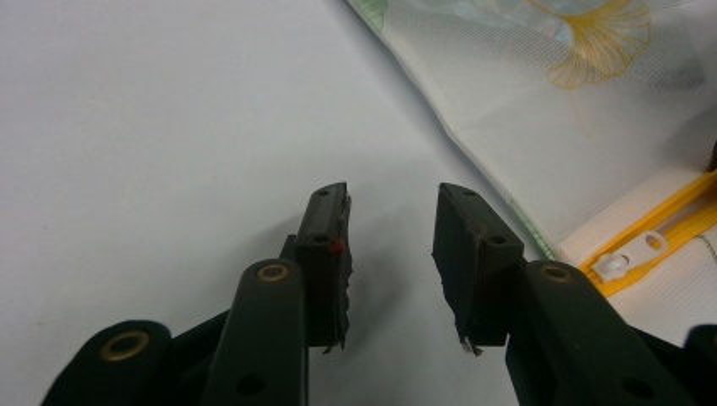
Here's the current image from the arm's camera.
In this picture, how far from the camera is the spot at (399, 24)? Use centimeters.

16.7 centimetres.

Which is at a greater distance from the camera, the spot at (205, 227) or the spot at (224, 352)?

The spot at (205, 227).

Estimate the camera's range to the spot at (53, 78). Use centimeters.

15.1 centimetres.

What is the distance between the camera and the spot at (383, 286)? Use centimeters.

12.3 centimetres.

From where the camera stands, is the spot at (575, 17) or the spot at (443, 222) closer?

The spot at (443, 222).

